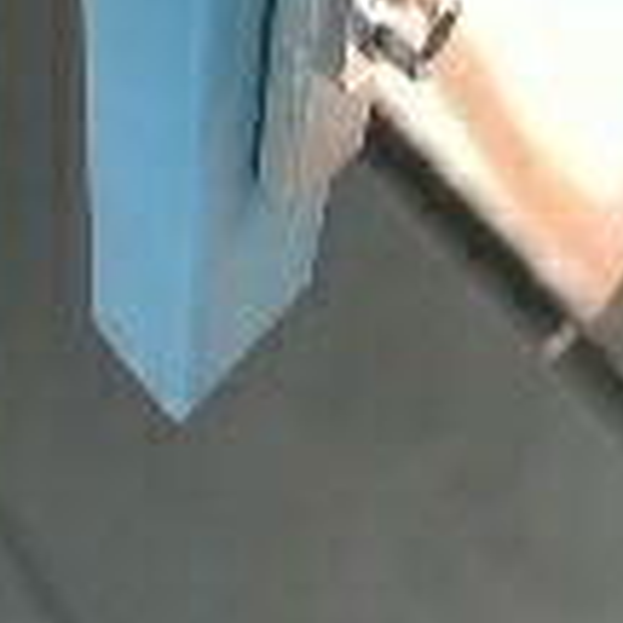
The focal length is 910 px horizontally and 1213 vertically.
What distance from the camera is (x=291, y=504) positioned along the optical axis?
361 mm

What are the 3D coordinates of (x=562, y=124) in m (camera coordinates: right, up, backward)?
(0.100, 0.057, -0.381)

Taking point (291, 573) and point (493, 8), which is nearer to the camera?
point (291, 573)

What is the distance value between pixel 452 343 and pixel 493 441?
30 mm

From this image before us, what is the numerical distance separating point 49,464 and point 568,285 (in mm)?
228

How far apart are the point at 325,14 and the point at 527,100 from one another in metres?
0.28

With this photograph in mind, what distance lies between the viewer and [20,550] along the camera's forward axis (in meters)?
0.41

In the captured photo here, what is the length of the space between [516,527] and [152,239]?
0.709 ft

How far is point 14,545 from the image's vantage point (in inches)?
16.09

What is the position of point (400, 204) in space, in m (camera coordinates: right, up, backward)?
(0.033, 0.031, -0.352)

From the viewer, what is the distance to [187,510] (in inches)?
14.77

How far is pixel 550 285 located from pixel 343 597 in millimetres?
118

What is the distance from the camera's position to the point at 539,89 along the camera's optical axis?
383mm

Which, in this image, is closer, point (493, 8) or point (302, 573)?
point (302, 573)

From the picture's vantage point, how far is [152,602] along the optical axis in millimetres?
380

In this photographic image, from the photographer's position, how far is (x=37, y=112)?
0.40 meters

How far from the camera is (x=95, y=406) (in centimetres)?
39.1

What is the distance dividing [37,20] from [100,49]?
0.29 meters

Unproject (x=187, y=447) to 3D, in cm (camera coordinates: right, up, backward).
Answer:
(-5.2, -4.2, -37.6)

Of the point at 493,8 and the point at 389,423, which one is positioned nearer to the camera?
the point at 389,423

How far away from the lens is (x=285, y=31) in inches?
5.05
